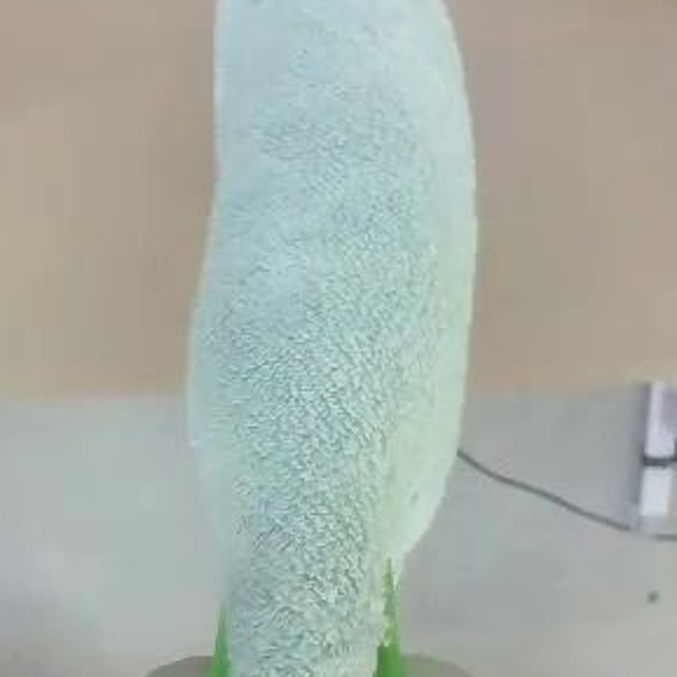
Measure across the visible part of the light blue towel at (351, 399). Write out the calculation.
True size ≈ 4.5 cm
Edge pixels: (189, 386), (459, 408)
Apparent size = √((459 − 189)² + (408 − 386)²) = 271 px
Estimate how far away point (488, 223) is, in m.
0.521
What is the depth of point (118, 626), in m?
1.650
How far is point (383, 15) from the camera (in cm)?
14.0
